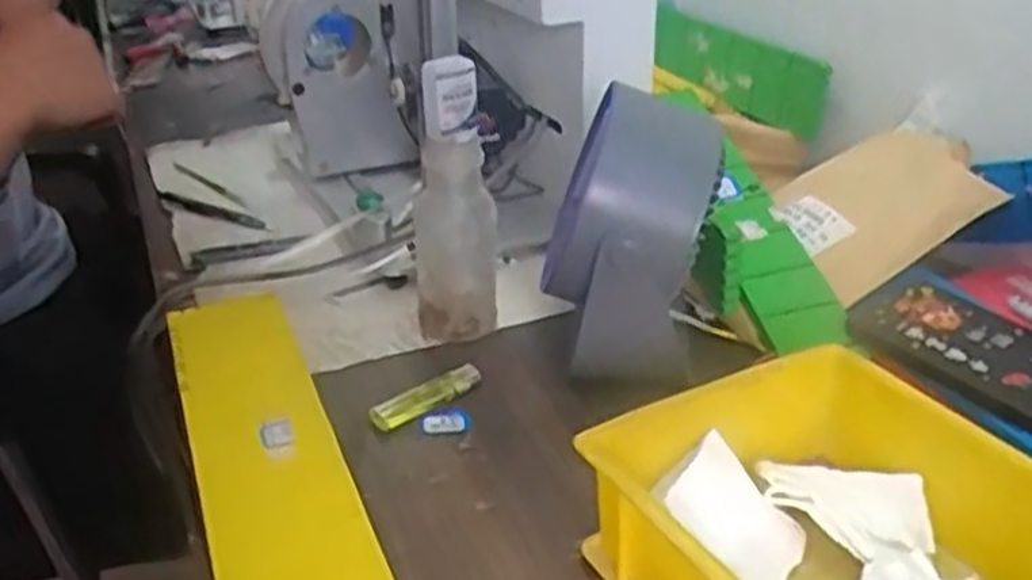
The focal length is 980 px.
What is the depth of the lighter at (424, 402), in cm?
63.7
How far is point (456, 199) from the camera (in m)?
0.665
